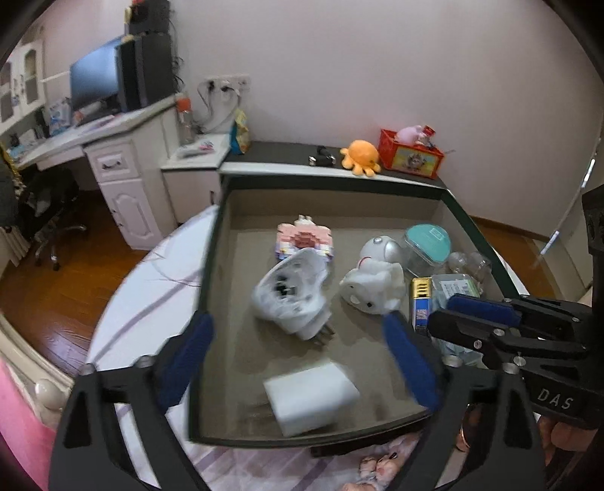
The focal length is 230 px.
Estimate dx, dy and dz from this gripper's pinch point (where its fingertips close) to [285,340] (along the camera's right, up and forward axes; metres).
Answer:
(-0.008, -0.037, 0.041)

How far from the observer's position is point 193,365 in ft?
0.277

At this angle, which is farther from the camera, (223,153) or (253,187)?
(223,153)

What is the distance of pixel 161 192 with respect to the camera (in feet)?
3.153

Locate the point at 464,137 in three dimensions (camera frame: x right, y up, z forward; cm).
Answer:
(108.0, 71.4, 107.4)

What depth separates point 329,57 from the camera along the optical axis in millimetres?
858

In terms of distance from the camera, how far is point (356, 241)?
252 millimetres

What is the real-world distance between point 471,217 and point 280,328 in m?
2.013

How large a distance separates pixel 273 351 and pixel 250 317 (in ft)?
0.116

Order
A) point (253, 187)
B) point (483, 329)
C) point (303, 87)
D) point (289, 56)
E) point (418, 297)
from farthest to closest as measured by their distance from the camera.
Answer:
point (303, 87) > point (289, 56) > point (253, 187) > point (418, 297) > point (483, 329)

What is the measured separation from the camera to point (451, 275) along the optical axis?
0.606 ft

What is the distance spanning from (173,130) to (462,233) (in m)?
1.242

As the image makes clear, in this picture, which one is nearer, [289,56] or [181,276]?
[181,276]

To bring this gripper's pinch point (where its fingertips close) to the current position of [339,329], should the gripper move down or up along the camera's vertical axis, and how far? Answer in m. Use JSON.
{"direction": "down", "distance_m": 0.031}

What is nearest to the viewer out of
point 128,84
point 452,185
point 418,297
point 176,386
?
point 176,386

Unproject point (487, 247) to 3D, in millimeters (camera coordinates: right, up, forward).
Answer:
(209, 1, 192)

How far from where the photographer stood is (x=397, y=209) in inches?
10.78

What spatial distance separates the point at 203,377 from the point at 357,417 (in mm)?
110

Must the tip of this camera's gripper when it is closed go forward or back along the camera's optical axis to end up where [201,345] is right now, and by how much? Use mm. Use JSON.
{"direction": "back", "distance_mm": 36}

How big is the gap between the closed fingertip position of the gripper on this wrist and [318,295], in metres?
0.034

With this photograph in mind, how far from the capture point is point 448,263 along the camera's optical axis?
21.6cm

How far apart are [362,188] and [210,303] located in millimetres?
200

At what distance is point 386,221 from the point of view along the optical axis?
0.911 feet

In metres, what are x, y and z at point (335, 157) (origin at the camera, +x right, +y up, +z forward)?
(0.196, 0.456, 1.091)

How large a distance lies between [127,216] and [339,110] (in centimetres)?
122.1

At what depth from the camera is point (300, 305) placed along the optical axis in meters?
0.155
